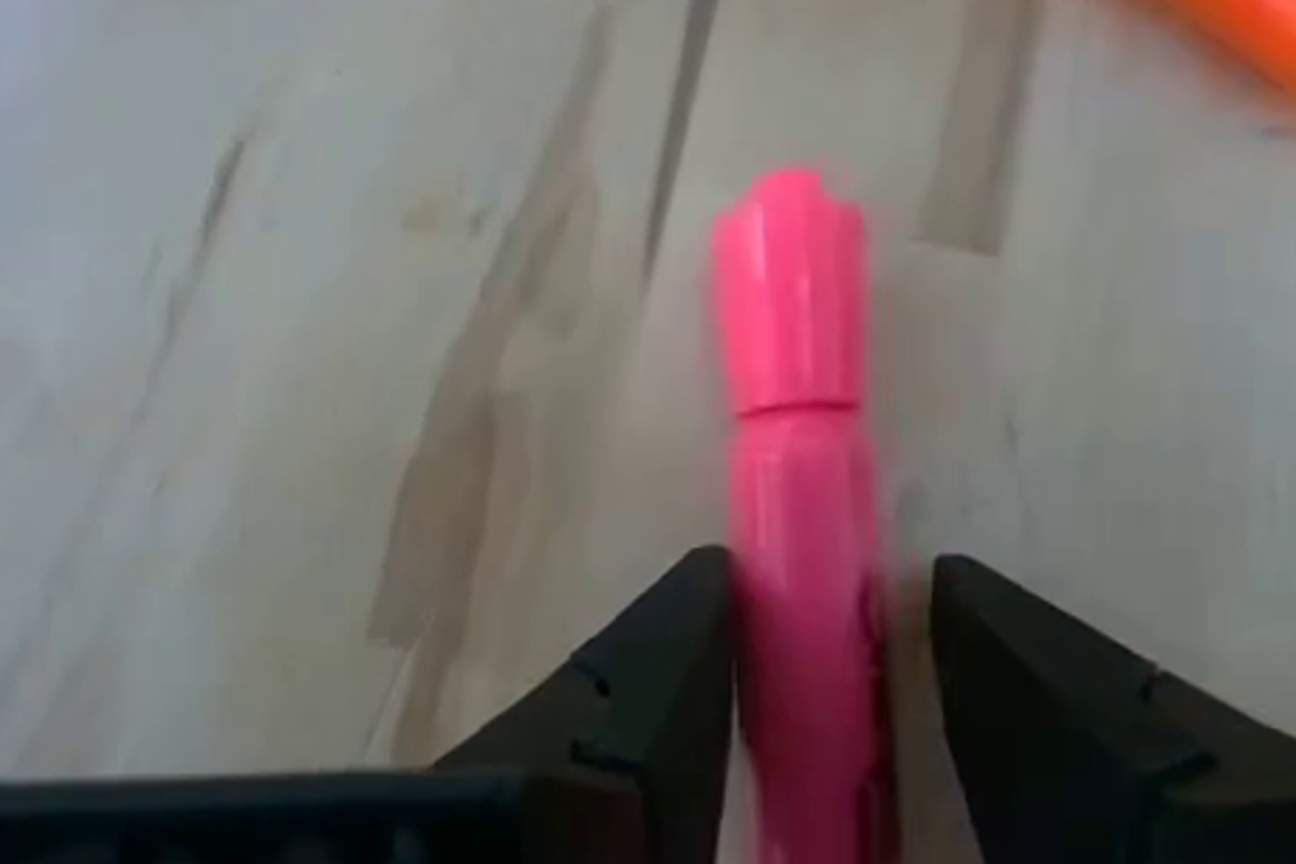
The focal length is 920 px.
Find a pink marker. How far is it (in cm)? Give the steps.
Pixel: (800, 453)
Edge pixels: (732, 554), (876, 548)
Size in pixels = sqrt((876 - 732)^2 + (554 - 548)^2) = 144 px
Actual size: about 1.7 cm
Distance = focal length * actual size / size in pixels = 920 * 1.7 / 144 = 10.9 cm
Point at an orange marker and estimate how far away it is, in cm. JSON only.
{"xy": [1235, 1], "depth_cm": 11.9}
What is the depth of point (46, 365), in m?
0.114
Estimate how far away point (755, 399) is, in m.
0.107
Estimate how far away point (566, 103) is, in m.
0.122
